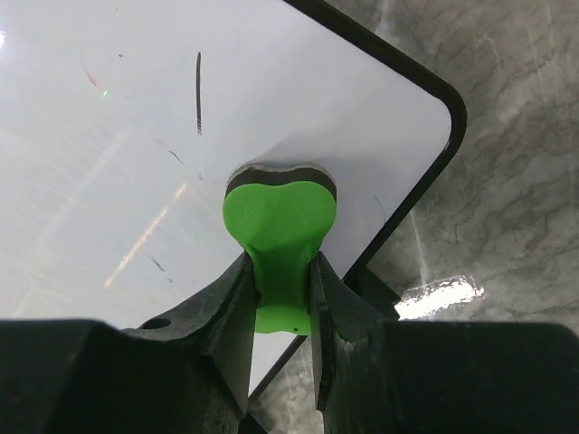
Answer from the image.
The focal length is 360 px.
1. Find a green eraser and give the pixel.
(281, 218)
2. Depth of the short dark stroke @ (198, 81) from the viewer?
0.11 m.
